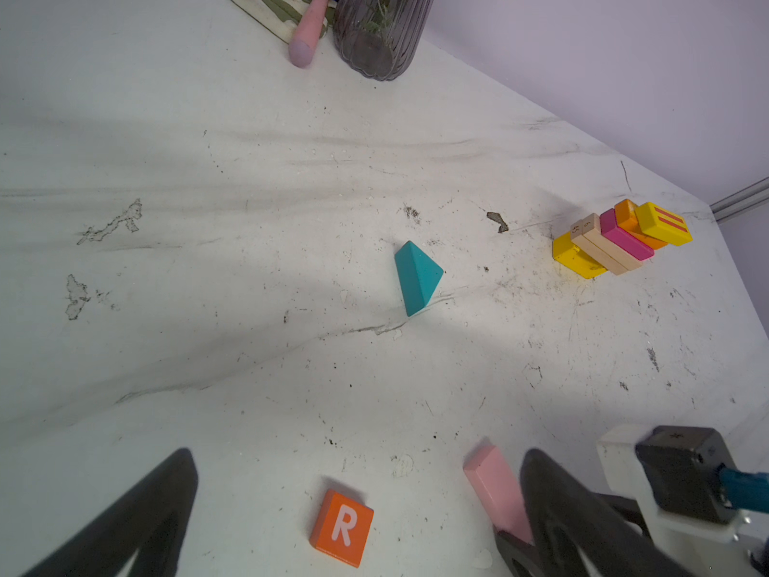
Does the end effector have to travel left to line up with the orange block at x=342, y=523? Yes or no?
Yes.
teleop check: sideways distance from claw to the teal triangle at x=419, y=271? Measure in cm. A rough figure will do. Say it as you would aloud.
Right: five centimetres.
Estimate the camera's range to the orange block at x=342, y=523. Measure in cm. A rough figure will do. Say it as you would aloud.
Twenty centimetres.
What distance along the pointing axis separates the jaws from the teal triangle at x=419, y=271? Measure in cm. A rough figure will do. Say it as you would aloud.
Nineteen centimetres.
Does the yellow base block at x=570, y=255 appear on the left or right relative to the tool tip?
Right.
What's the approach distance from the fingertips to the yellow base block at x=570, y=255? Measure in cm. A rough figure will do. Say it as you would aloud.
Thirty centimetres.
